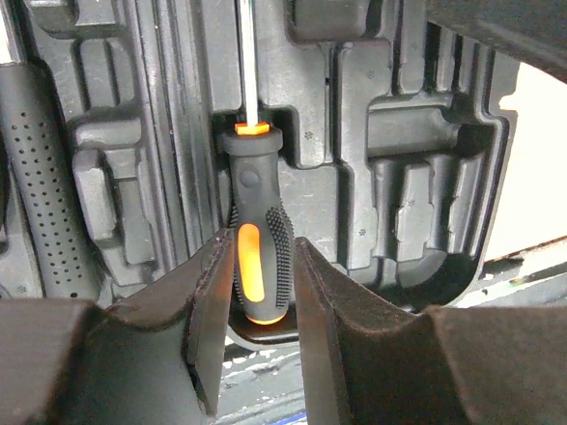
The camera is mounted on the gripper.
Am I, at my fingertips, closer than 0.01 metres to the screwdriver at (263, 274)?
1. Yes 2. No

2. No

